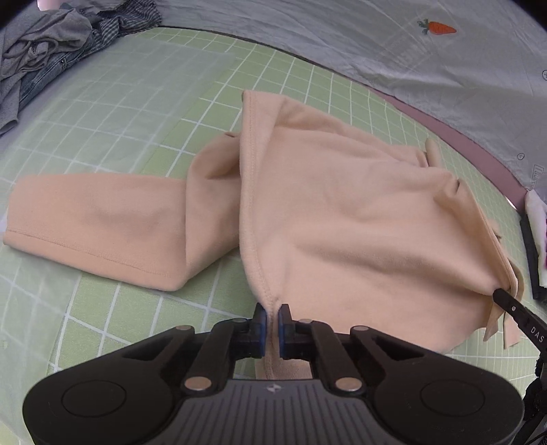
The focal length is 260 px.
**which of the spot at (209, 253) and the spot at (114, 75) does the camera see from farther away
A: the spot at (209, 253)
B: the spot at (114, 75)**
B

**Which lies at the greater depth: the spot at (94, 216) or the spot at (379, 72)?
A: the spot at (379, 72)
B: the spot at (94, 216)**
A

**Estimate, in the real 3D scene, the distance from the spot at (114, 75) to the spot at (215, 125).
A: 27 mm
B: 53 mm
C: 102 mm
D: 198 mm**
D

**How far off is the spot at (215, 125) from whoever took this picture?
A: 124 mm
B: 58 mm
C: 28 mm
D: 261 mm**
D

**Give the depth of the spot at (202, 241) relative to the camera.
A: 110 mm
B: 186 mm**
B

